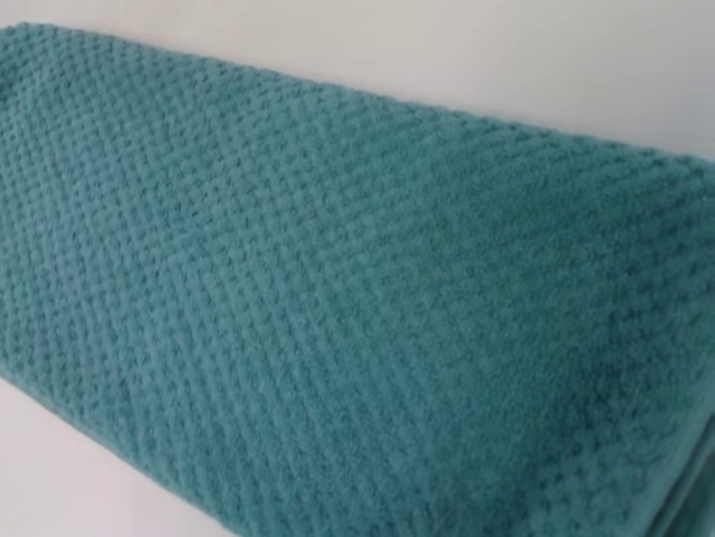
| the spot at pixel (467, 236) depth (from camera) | 22.8 centimeters |
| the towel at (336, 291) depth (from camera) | 23.7 centimeters |
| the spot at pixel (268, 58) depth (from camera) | 26.8 centimeters |
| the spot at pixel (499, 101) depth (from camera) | 24.0 centimeters |
